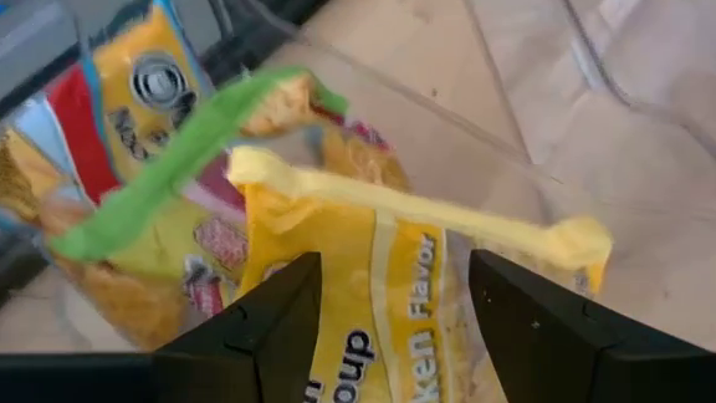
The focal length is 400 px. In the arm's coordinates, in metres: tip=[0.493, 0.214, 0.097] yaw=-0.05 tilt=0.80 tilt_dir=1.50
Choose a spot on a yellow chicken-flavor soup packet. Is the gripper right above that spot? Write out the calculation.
Yellow chicken-flavor soup packet: at (364, 264)
Where the gripper would land: (392, 263)
Error right in the image ≈ -0.008 m
Error up in the image ≈ 0.000 m
Image right, in the arm's axes = (cos(yaw), sin(yaw)) = (cos(-0.05), sin(-0.05)) = (0.999, -0.050)
Image up, in the arm's axes = (-sin(yaw), cos(yaw)) = (0.050, 0.999)
Move = error right × image right + error up × image up = -0.008 × (0.999, -0.050) + 0.000 × (0.050, 0.999) = (-0.008, 0.000) m
Target = tip + move = (0.493, 0.214) + (-0.008, 0.000) = (0.485, 0.214) m
Length of the move = √((-0.008)² + 0.000²) = 0.008 m
Lined up (within 0.02 m)? 0.008 < 0.02, so yes
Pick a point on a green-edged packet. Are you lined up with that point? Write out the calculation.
Green-edged packet: at (167, 189)
Where the gripper would land: (392, 263)
Error right in the image ≈ -0.068 m
Error up in the image ≈ 0.025 m
Image right, in the arm's axes = (cos(yaw), sin(yaw)) = (cos(-0.05), sin(-0.05)) = (0.999, -0.050)
Image up, in the arm's axes = (-sin(yaw), cos(yaw)) = (0.050, 0.999)
Move = error right × image right + error up × image up = -0.068 × (0.999, -0.050) + 0.025 × (0.050, 0.999) = (-0.067, 0.028) m
Target = tip + move = (0.493, 0.214) + (-0.067, 0.028) = (0.426, 0.242) m
Length of the move = √((-0.067)² + 0.028²) = 0.073 m
Lined up (within 0.02 m)? 0.073 ≥ 0.02, so no
